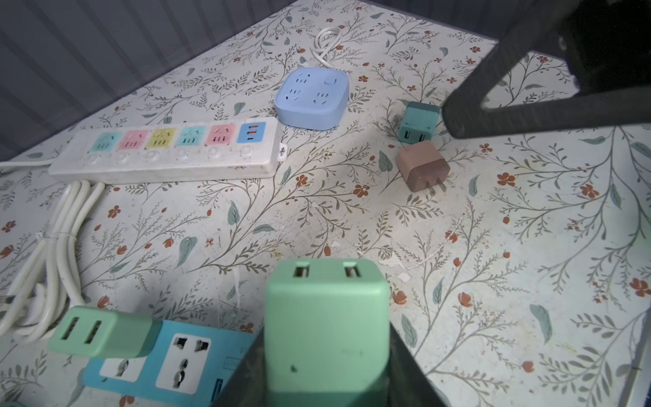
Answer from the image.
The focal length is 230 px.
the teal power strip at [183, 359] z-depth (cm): 17.7
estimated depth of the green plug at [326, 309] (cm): 7.0
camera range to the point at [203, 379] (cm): 16.9
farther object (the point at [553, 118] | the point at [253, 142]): point at [253, 142]
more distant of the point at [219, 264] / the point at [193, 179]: point at [193, 179]
